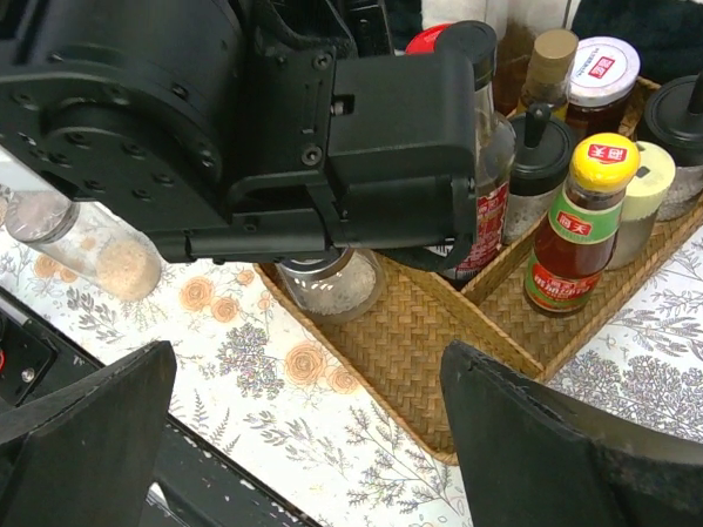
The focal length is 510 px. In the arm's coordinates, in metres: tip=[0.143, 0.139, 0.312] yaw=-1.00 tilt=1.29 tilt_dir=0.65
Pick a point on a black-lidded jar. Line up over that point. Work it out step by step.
Black-lidded jar: pixel (698, 110)
Spot straight below the gripper: (408, 451)
Offset right in the image ≈ 0.226 m
Offset up in the image ≈ 0.206 m
Image right, in the arm's axes = (cos(yaw), sin(yaw)) = (cos(-1.00), sin(-1.00)) = (0.540, -0.841)
Image up, in the arm's axes = (-sin(yaw), cos(yaw)) = (0.841, 0.540)
Move = offset right × image right + offset up × image up = 0.226 × (0.540, -0.841) + 0.206 × (0.841, 0.540) = (0.295, -0.079) m
Goal = tip + move = (0.143, 0.139) + (0.295, -0.079) = (0.438, 0.060) m
Distance to move = √(0.295² + (-0.079)²) = 0.305 m
Lined up before moving (within 0.02 m)? 0.305 ≥ 0.02, so no
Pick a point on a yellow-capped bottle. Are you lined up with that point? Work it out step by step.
Yellow-capped bottle: pixel (578, 231)
Spot straight below the gripper: (408, 451)
Offset right in the image ≈ 0.127 m
Offset up in the image ≈ 0.115 m
Image right, in the arm's axes = (cos(yaw), sin(yaw)) = (cos(-1.00), sin(-1.00)) = (0.540, -0.841)
Image up, in the arm's axes = (-sin(yaw), cos(yaw)) = (0.841, 0.540)
Move = offset right × image right + offset up × image up = 0.127 × (0.540, -0.841) + 0.115 × (0.841, 0.540) = (0.165, -0.045) m
Goal = tip + move = (0.143, 0.139) + (0.165, -0.045) = (0.308, 0.094) m
Distance to move = √(0.165² + (-0.045)²) = 0.171 m
Lined up (within 0.02 m)? 0.171 ≥ 0.02, so no
